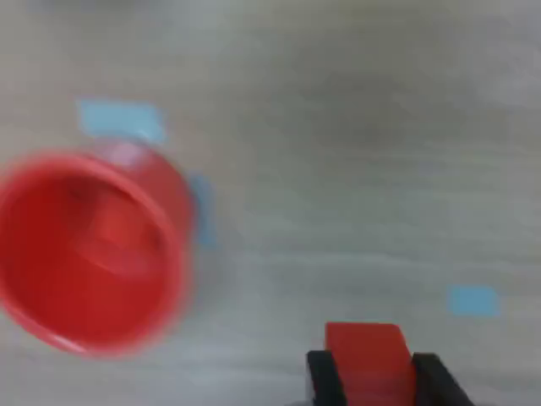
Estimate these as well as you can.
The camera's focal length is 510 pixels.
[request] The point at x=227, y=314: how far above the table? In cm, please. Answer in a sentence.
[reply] The point at x=227, y=314 is 0.0cm above the table.
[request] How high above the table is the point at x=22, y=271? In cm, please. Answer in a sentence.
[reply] Relative to the table, the height of the point at x=22, y=271 is 6.0cm.
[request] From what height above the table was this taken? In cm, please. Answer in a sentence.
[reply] The camera is 28.0cm above the table.
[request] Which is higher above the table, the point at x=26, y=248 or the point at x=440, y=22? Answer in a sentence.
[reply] The one that's higher is the point at x=26, y=248.
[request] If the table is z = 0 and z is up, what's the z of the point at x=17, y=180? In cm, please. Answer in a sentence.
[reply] The point at x=17, y=180 is 7.8cm above the table.
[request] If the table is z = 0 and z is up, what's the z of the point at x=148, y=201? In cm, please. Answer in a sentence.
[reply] Measured up from the table, the point at x=148, y=201 is at 7.5cm.
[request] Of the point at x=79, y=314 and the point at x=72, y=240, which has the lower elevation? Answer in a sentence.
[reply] The one that's lower is the point at x=72, y=240.
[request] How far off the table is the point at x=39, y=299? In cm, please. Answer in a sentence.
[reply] Measured up from the table, the point at x=39, y=299 is at 6.2cm.
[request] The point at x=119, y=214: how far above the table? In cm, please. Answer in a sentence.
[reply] Measured up from the table, the point at x=119, y=214 is at 3.1cm.
